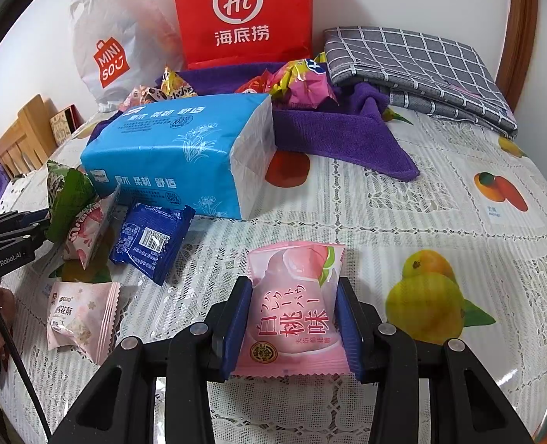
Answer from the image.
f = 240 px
which is nearer, the point at (320, 141) or the point at (101, 292)
A) the point at (101, 292)
B) the point at (320, 141)
A
which is nearer, the peach packet seen at (294, 308) or the point at (239, 91)
A) the peach packet seen at (294, 308)
B) the point at (239, 91)
A
which is nearer, the point at (211, 298) or the point at (460, 80)
A) the point at (211, 298)
B) the point at (460, 80)
A
which is nearer, the point at (256, 347) or the point at (435, 204)
A) the point at (256, 347)
B) the point at (435, 204)
A
How far from the point at (460, 80) is the peach packet seen at (294, 308)?
A) 45.0 centimetres
B) 65.9 centimetres
A
distance the point at (239, 91) and the point at (101, 292)
A) 6.5 centimetres
B) 41.6 centimetres
C) 22.4 centimetres
D) 12.0 centimetres
C
